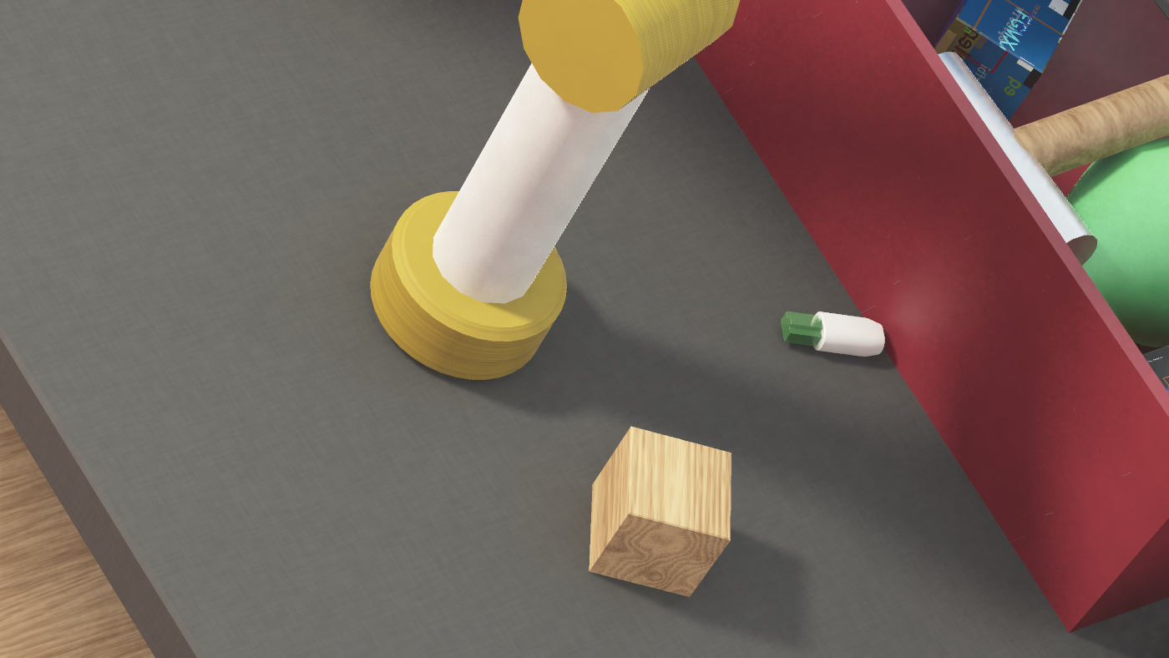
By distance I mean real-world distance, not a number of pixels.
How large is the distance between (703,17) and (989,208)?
20.7 cm

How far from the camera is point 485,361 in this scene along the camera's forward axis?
1.60 meters

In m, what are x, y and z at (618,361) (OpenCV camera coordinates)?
(0.014, 0.014, 1.644)

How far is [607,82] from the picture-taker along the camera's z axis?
1.47 meters

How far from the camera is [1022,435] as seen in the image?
164.5 centimetres

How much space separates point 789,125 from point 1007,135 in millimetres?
97

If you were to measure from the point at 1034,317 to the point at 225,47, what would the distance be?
13.99 inches

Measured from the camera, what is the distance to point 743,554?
160.8 centimetres

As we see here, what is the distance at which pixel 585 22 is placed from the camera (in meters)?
1.46

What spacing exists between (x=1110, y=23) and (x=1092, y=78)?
41 millimetres

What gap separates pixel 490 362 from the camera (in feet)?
5.24

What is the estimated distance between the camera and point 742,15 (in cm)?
173.3

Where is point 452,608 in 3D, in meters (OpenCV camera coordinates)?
(-0.051, 0.108, 1.538)

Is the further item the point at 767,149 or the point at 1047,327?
the point at 767,149

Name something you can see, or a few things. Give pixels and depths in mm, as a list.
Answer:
- block (660,512): 1548 mm

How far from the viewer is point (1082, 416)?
1.61m
